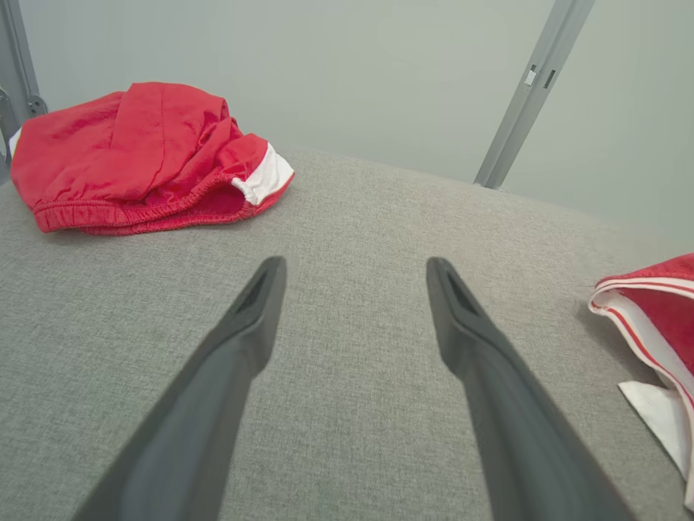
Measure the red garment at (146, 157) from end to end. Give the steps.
Actual span ≈ 21.0 cm
Edge pixels: (10, 173), (268, 143)
Span in pixels = √((268 − 10)² + (173 − 143)²) = 260 px
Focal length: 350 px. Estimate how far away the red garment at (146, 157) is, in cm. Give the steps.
Distance from the camera = focal length × actual span ÷ span in pixels = 350 × 21.0 ÷ 260 = 28.3 cm
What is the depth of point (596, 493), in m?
0.05
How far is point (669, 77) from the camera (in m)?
0.68
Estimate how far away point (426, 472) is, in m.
0.17
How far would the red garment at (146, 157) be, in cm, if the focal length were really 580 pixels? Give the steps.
Distance from the camera = focal length × actual span ÷ span in pixels = 580 × 21.0 ÷ 260 = 46.8 cm
